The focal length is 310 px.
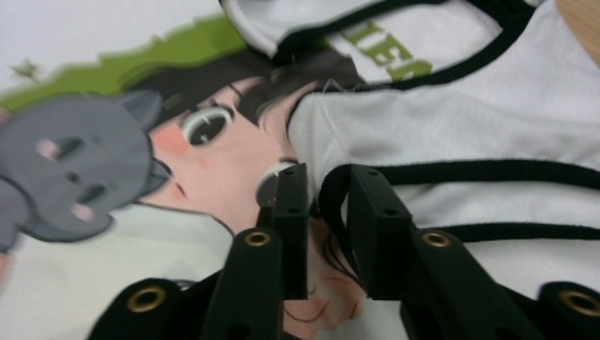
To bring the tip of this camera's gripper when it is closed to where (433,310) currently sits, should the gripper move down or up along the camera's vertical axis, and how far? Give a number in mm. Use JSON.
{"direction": "down", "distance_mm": 18}

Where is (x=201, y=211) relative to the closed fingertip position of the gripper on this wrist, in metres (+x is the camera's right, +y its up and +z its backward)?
(-0.045, -0.009, -0.002)

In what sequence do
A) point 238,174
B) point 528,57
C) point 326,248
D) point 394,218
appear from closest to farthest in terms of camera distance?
point 394,218, point 326,248, point 238,174, point 528,57

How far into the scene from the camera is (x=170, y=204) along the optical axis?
0.115 meters

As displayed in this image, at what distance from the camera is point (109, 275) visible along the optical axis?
0.102 m

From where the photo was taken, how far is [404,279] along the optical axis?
0.068 m

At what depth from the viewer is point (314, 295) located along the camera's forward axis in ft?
0.334

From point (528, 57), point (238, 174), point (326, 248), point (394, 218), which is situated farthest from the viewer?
point (528, 57)

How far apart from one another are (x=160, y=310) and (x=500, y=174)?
0.352ft

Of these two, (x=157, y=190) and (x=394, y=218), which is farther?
(x=157, y=190)

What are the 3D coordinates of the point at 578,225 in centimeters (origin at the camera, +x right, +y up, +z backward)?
(8.9, -1.8, -9.7)

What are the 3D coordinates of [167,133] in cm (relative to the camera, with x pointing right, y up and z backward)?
(-5.6, 1.5, -13.0)

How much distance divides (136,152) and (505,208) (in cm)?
13.8

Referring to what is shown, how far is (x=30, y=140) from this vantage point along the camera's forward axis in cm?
12.5

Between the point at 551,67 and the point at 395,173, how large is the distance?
0.115 m

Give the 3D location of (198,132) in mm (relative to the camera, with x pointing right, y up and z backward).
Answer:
(-43, 16, -131)

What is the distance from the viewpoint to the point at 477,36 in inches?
6.75

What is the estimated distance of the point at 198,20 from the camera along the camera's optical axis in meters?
0.166

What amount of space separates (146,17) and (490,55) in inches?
6.99

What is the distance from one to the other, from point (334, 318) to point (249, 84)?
0.347 ft

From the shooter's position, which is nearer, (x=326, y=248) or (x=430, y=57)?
(x=326, y=248)

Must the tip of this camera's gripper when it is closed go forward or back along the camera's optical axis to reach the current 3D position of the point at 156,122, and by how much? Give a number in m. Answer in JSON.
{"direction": "forward", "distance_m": 0.020}

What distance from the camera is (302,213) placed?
0.232 ft

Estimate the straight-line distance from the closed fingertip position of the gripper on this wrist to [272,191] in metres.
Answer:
0.021

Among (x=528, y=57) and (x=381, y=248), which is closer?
(x=381, y=248)

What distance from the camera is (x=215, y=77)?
0.146 meters

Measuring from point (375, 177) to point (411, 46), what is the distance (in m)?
0.113
